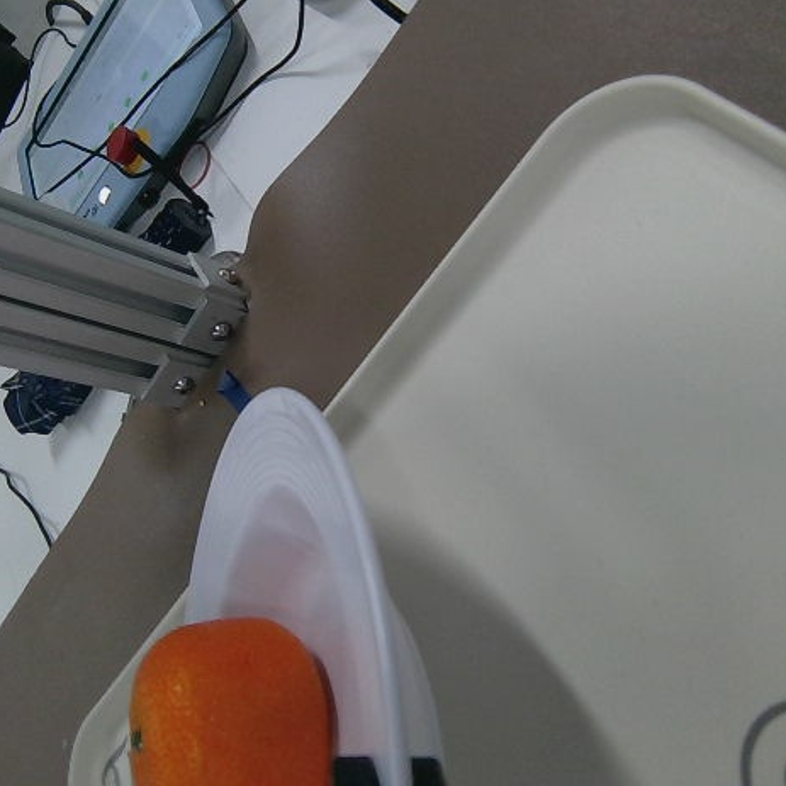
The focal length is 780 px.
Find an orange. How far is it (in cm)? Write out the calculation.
Position in the image: (231, 703)
Edge pixels: (131, 701), (331, 701)
Size in pixels = 331 - 131 = 200 px
Actual size ~ 4.8 cm
Depth = focal length * actual size / size in pixels = 780 * 4.8 / 200 = 18.7 cm
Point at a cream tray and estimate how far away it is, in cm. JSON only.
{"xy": [625, 398], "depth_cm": 22.2}
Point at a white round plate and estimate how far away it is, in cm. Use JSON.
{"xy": [336, 550], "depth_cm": 18.0}
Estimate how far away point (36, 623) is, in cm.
43.8
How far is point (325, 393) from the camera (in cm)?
31.1
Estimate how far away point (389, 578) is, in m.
0.269
